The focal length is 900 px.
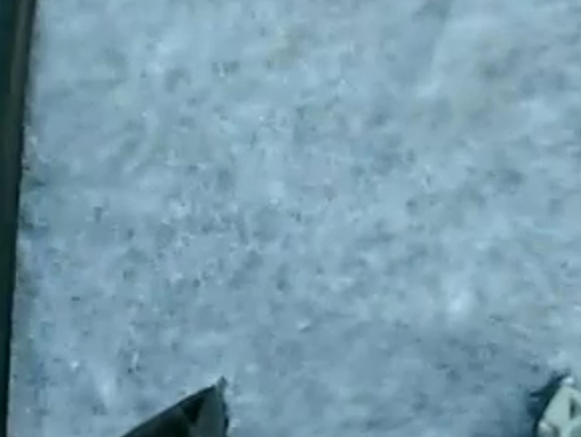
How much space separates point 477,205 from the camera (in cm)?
12.5

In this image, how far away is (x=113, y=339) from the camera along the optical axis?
0.132m

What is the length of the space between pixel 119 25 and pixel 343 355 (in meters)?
0.055

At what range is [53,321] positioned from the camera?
0.132m

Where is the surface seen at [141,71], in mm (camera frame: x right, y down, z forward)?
(-20, -20, 125)

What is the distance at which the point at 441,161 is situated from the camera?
0.407 ft

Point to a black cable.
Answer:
(5, 129)

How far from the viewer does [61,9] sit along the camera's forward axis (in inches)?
4.92

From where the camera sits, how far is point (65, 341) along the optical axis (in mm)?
132

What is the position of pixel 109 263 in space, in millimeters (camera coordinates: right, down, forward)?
(-26, 7, 130)

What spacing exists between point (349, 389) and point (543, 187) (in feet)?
0.128

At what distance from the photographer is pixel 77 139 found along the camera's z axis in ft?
0.418

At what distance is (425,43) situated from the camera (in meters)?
0.122

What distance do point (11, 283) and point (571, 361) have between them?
0.266 feet

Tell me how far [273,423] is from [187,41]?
0.183 ft
